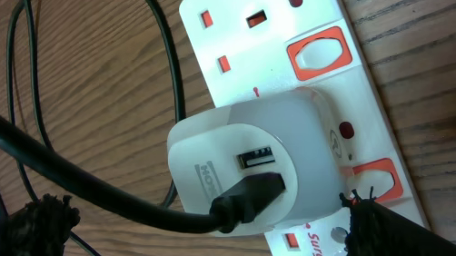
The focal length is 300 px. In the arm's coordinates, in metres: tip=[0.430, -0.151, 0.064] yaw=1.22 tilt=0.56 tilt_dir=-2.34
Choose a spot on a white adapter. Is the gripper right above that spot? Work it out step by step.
White adapter: pixel (266, 134)
Going straight down, the gripper lands at: (228, 197)
Gap right in the picture ≈ 0.013 m
Gap up in the picture ≈ 0.025 m
Picture right, in the arm's axes = (cos(yaw), sin(yaw)) = (cos(1.22), sin(1.22)) = (0.344, 0.939)
Picture up, in the arm's axes = (-sin(yaw), cos(yaw)) = (-0.939, 0.344)
Move = gap right × picture right + gap up × picture up = 0.013 × (0.344, 0.939) + 0.025 × (-0.939, 0.344) = (-0.019, 0.021) m
New position = tip + move = (0.430, -0.151) + (-0.019, 0.021) = (0.411, -0.130) m
Distance to move = √((-0.019)² + 0.021²) = 0.028 m
Lined up (within 0.02 m)? 0.028 ≥ 0.02, so no
